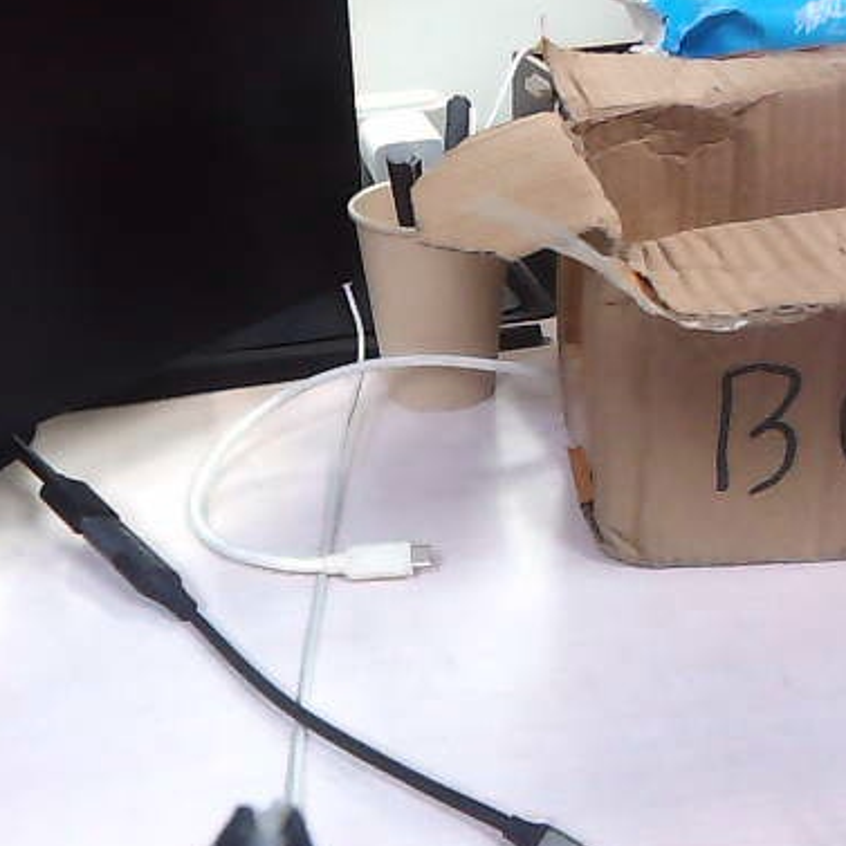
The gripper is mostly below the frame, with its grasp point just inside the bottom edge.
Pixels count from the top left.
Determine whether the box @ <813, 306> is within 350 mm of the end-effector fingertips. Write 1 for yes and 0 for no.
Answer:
1
